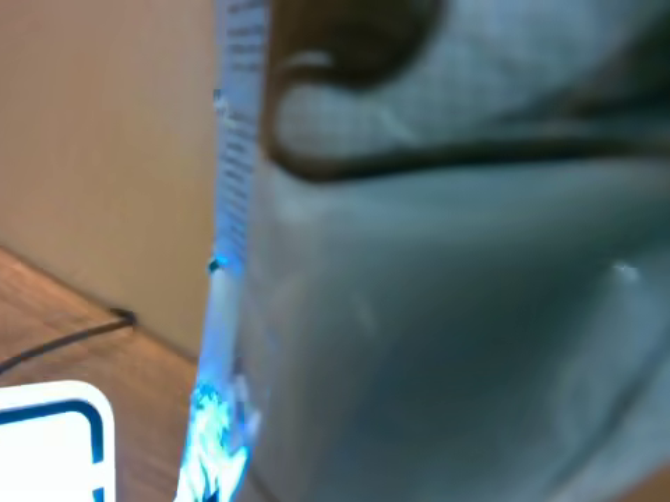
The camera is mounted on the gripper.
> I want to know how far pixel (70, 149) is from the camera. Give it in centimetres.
24.0 cm
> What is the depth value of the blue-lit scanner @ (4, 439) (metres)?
0.172 m
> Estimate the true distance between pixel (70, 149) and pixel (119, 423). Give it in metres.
0.185 m
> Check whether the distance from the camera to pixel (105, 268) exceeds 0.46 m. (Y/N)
N
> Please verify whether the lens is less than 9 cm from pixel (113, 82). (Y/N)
N
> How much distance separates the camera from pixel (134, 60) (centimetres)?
20.7 cm
